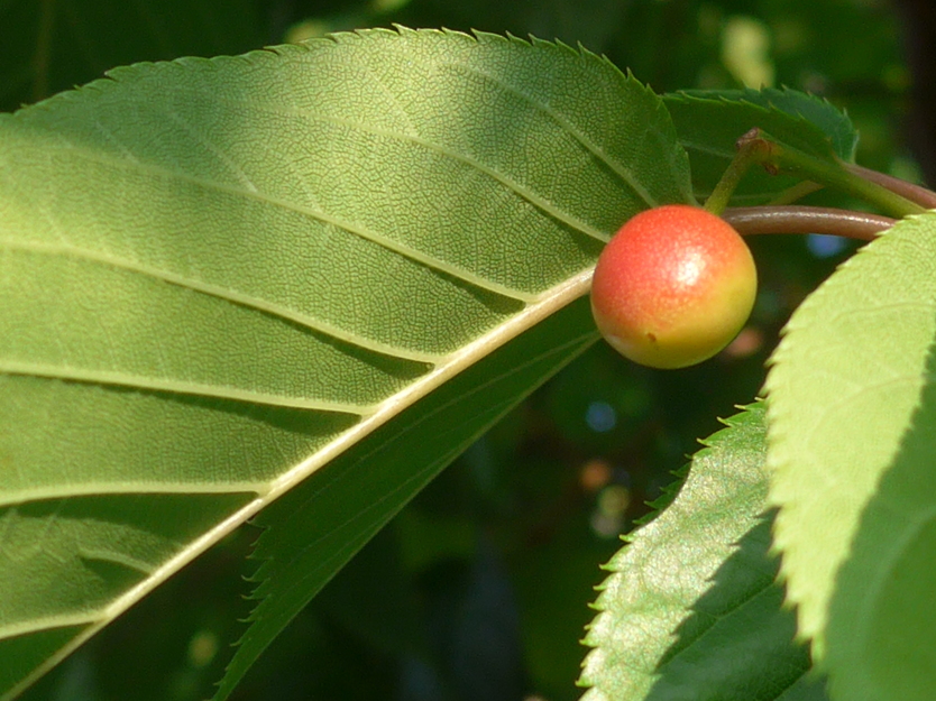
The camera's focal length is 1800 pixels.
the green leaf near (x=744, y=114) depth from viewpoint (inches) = 5
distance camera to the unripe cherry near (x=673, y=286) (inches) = 4
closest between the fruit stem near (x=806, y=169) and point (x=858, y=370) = point (x=858, y=370)
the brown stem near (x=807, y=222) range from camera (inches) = 5
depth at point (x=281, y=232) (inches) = 4
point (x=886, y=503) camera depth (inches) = 4
